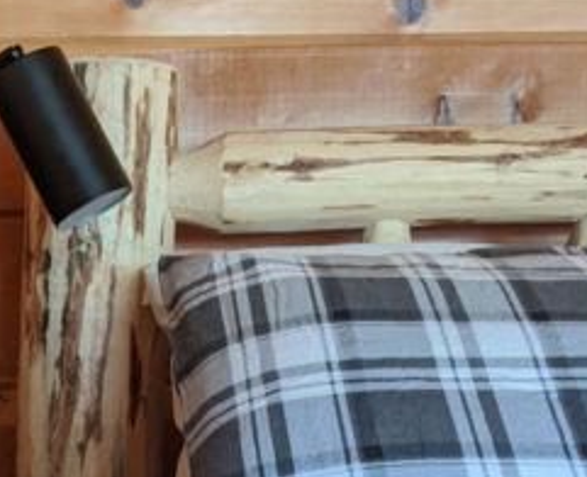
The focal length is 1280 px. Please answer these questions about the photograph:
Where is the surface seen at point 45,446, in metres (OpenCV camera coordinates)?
(-0.26, 0.22, 1.31)

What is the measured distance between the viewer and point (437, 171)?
1449mm

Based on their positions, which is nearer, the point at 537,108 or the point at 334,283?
the point at 334,283

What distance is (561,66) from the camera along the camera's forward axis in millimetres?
1610

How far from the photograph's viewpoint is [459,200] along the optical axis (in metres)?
1.46

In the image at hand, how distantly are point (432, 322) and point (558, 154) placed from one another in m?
0.42

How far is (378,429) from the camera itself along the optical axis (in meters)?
1.04

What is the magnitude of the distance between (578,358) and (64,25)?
2.41ft

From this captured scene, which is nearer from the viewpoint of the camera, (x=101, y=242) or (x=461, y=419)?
(x=461, y=419)

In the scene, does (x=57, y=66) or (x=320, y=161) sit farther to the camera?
(x=320, y=161)

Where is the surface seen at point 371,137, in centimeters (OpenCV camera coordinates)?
(8, -11, 145)

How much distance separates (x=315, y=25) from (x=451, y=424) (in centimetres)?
66

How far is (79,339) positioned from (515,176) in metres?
0.51

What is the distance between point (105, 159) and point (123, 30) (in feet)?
1.33

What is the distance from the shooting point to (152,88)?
1.36 meters

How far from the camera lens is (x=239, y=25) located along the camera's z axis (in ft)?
5.05

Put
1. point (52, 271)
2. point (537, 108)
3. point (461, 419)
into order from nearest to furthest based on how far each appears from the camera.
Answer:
point (461, 419) < point (52, 271) < point (537, 108)

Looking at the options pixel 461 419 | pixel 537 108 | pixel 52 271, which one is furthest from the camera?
pixel 537 108

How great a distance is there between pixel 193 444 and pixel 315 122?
1.85 feet

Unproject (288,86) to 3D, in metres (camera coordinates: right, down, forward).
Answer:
(-0.01, -0.18, 1.55)

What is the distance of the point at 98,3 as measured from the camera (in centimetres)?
151

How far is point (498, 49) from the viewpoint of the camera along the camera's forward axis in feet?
5.25

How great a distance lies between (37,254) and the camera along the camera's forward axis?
1339mm
